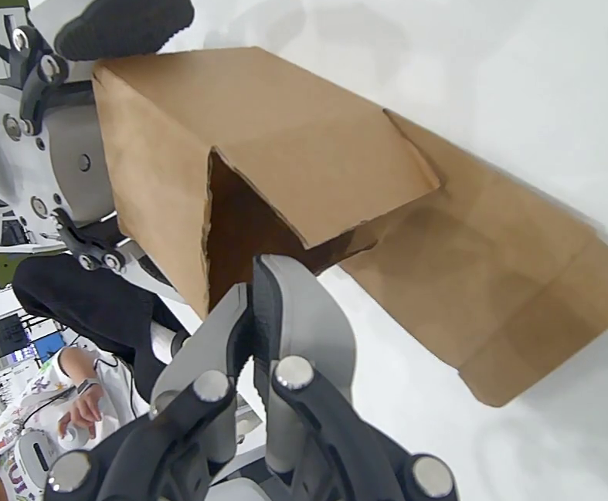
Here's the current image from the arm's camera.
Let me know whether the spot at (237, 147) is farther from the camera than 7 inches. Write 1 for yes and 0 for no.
0
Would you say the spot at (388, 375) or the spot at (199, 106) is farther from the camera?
That's the spot at (388, 375).
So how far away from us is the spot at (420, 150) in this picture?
5 inches from the camera.
